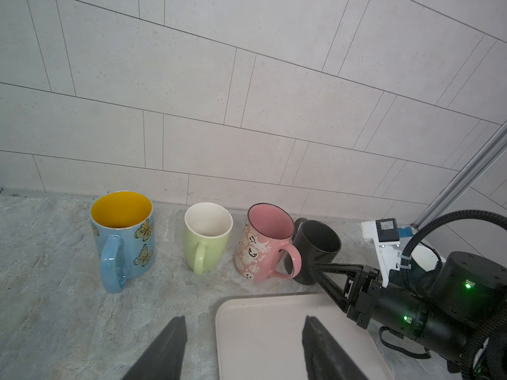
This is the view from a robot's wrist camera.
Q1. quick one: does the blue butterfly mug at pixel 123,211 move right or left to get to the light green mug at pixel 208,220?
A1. right

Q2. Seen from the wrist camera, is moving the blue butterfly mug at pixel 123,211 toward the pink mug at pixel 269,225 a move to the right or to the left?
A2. right

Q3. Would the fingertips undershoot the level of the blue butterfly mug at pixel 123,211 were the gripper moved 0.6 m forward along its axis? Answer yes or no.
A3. No.

